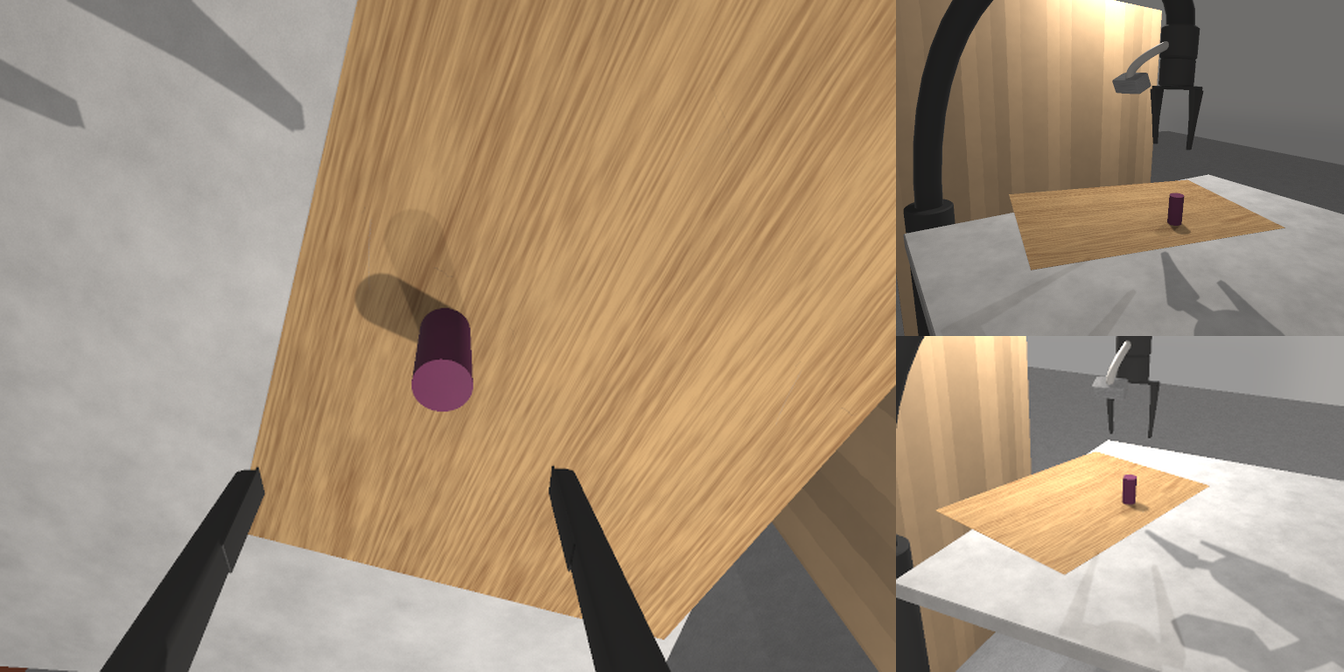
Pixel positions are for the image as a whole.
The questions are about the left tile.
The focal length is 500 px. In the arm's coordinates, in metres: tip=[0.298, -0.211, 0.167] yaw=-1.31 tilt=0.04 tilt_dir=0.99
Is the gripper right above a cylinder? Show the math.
Cylinder: pixel (442, 361)
Going straight down, the gripper lands at: (434, 269)
Gap right in the image ≈ 0.007 m
Gap up in the image ≈ -0.025 m
Image right, in the arm's axes = (cos(yaw), sin(yaw)) = (cos(-1.31), sin(-1.31)) = (0.258, -0.966)
Image up, in the arm's axes = (-sin(yaw), cos(yaw)) = (0.966, 0.258)
Move = gap right × image right + gap up × image up = 0.007 × (0.258, -0.966) + (-0.025) × (0.966, 0.258) = (-0.022, -0.013) m
Goal = tip + move = (0.298, -0.211) + (-0.022, -0.013) = (0.276, -0.224) m
Distance to move = √((-0.022)² + (-0.013)²) = 0.026 m
Lined up (within 0.02 m)? 0.026 ≥ 0.02, so no
